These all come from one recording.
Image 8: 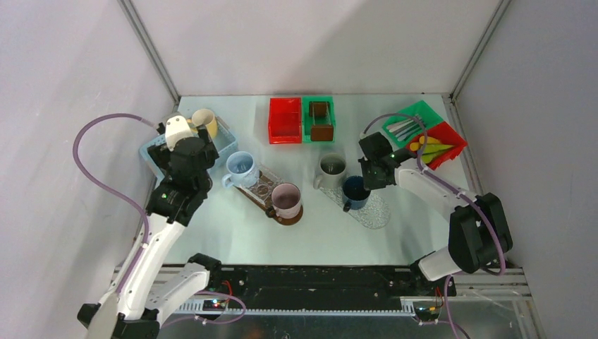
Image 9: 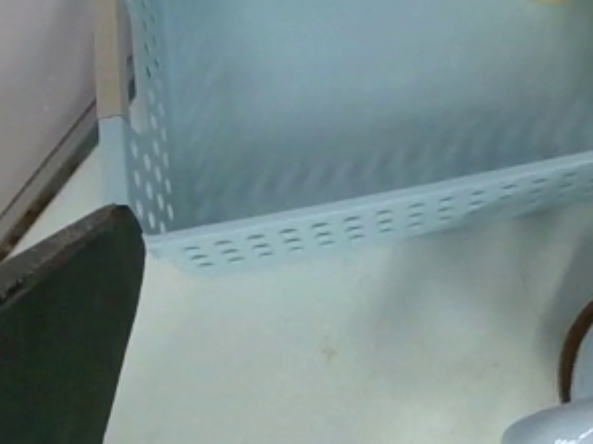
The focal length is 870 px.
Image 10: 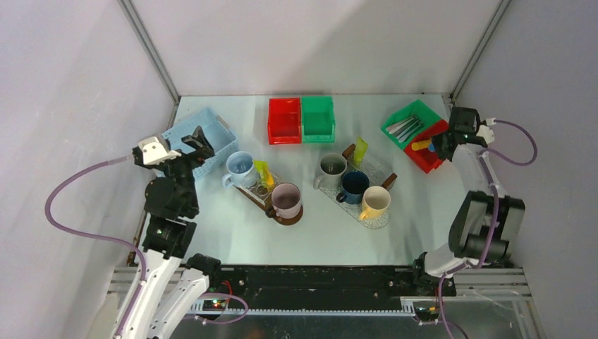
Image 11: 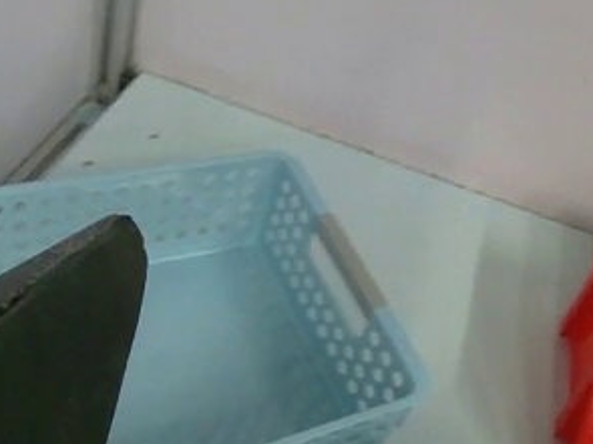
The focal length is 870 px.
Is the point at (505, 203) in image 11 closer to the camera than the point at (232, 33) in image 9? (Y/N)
N
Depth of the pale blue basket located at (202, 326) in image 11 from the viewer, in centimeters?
59.8
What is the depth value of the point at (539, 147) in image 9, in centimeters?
45.2
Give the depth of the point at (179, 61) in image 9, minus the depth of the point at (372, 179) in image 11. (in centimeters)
-24.1
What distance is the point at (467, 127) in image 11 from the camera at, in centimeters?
72.2
